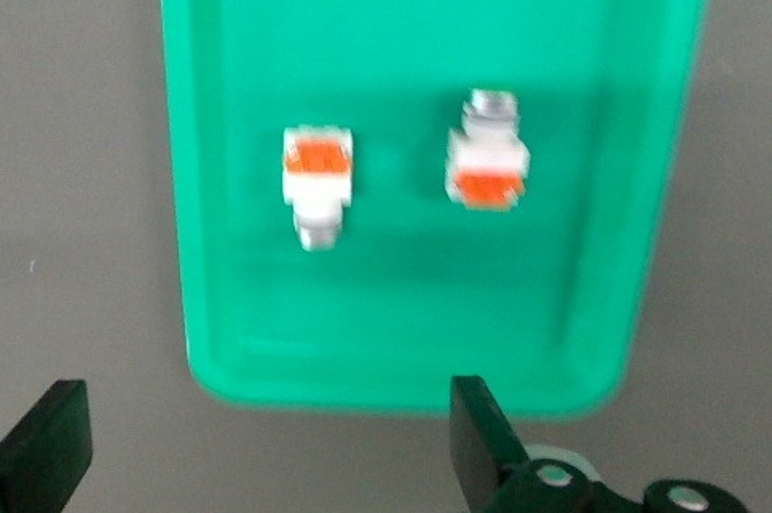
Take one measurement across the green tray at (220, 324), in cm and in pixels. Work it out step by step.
True size ≈ 26.4 cm
Edge pixels: (170, 108), (682, 112)
Size in the image = √((682 - 170)² + (112 - 108)²) = 512 px
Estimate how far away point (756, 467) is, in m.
0.420
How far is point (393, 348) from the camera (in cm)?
40.0
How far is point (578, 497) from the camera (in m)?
0.099
